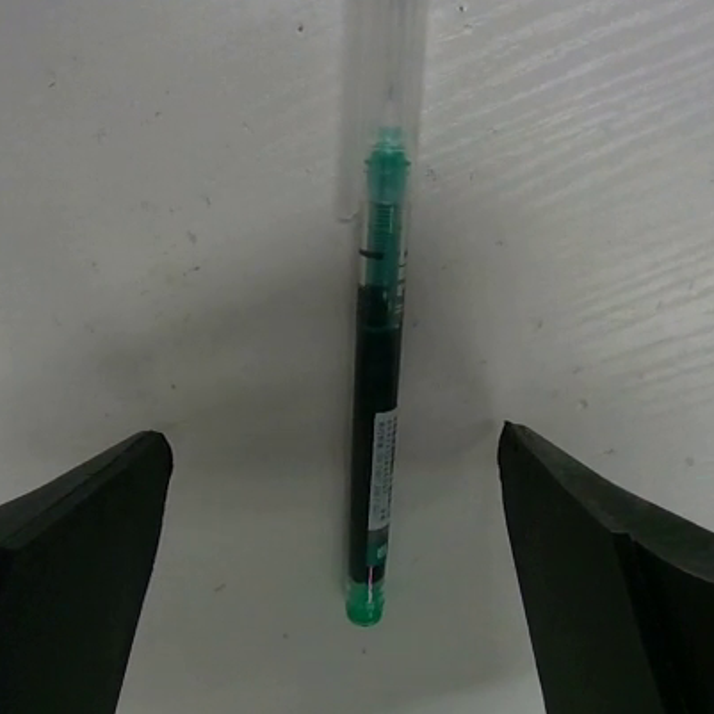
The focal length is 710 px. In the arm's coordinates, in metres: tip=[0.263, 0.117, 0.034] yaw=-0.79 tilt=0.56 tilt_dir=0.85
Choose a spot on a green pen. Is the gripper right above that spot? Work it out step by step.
Green pen: at (387, 4)
Going straight down, the gripper lands at: (337, 421)
Offset right in the picture ~ 0.012 m
Offset up in the picture ~ 0.086 m
Picture right, in the arm's axes = (cos(yaw), sin(yaw)) = (cos(-0.79), sin(-0.79)) = (0.704, -0.710)
Picture up, in the arm's axes = (-sin(yaw), cos(yaw)) = (0.710, 0.704)
Move = offset right * picture right + offset up * picture up = 0.012 * (0.704, -0.710) + 0.086 * (0.710, 0.704) = (0.070, 0.052) m
New position = tip + move = (0.263, 0.117) + (0.070, 0.052) = (0.333, 0.169) m
Distance to move = sqrt(0.070**2 + 0.052**2) = 0.087 m
Lined up (within 0.02 m)? 0.087 >= 0.02, so no
